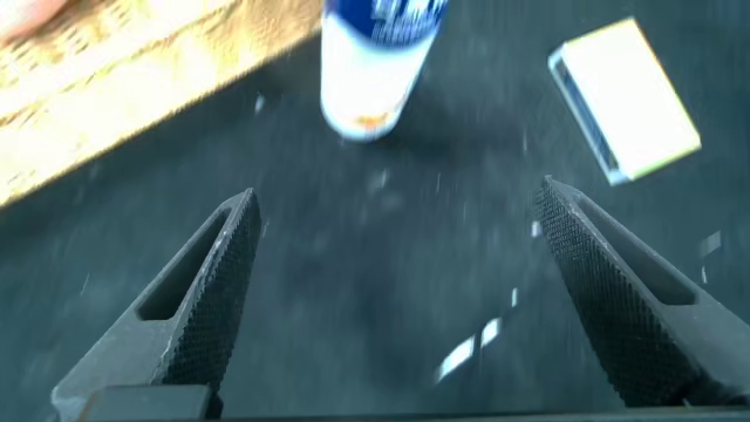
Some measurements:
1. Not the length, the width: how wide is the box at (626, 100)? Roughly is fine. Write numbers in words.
Seven centimetres
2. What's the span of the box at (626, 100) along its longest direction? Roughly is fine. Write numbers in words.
Ten centimetres
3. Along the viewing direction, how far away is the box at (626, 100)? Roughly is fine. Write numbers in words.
Twenty-five centimetres
